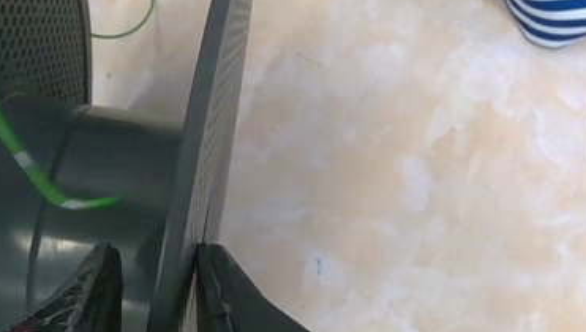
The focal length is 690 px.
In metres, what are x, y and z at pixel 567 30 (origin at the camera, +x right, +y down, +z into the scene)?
(0.117, -0.059, 0.320)

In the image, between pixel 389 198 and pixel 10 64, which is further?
pixel 389 198

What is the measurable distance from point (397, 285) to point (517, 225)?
6.0 centimetres

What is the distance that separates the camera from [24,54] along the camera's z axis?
186 millimetres

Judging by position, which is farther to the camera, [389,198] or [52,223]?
[389,198]

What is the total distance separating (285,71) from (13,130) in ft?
0.553

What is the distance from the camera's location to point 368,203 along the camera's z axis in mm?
315

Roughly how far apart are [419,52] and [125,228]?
0.206 m

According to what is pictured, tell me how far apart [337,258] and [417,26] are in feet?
0.377

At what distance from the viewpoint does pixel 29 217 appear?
16.0 centimetres

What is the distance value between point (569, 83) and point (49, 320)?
29.4 centimetres

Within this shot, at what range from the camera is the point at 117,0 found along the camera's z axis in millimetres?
319

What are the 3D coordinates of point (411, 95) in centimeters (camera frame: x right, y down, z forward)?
(5.2, -3.2, 32.6)

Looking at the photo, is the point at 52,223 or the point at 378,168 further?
the point at 378,168

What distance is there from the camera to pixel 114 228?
161 millimetres

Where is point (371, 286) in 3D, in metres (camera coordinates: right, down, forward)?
(0.033, 0.053, 0.309)

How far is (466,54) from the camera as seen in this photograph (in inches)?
13.07

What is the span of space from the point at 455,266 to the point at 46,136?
0.203m

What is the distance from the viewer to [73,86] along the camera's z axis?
225 millimetres

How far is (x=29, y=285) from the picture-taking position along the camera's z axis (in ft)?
0.516

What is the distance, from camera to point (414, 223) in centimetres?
31.6
